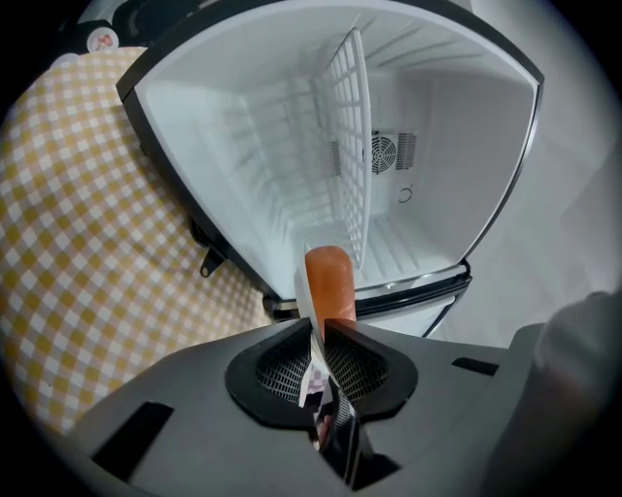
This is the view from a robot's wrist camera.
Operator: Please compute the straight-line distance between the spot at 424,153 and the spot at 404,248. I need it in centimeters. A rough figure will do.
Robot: 24
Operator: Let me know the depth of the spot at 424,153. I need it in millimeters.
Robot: 268
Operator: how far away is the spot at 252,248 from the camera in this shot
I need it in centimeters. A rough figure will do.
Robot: 21
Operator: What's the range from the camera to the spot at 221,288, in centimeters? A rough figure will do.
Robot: 20
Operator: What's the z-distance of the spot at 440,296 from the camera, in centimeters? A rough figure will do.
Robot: 25
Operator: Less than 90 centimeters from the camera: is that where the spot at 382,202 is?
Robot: yes
